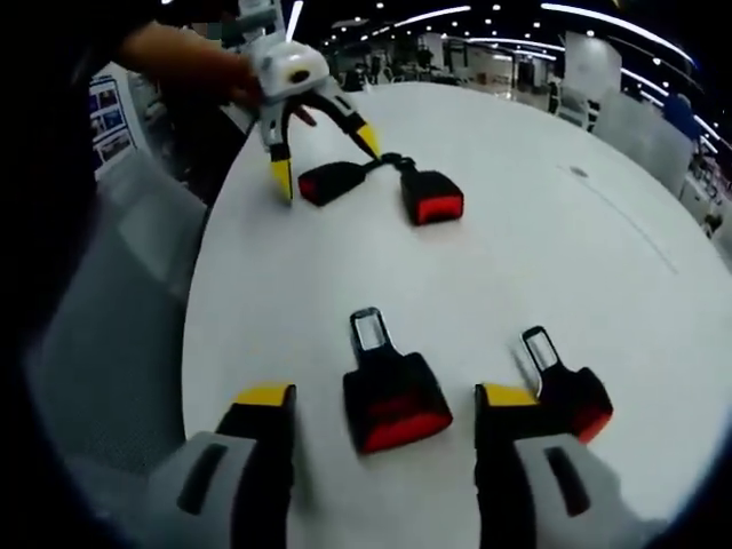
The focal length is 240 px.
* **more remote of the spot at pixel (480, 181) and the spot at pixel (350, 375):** spot at pixel (480, 181)
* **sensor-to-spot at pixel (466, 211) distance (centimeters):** 23.3
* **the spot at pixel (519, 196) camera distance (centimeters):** 24.5
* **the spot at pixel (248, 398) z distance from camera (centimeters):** 8.9
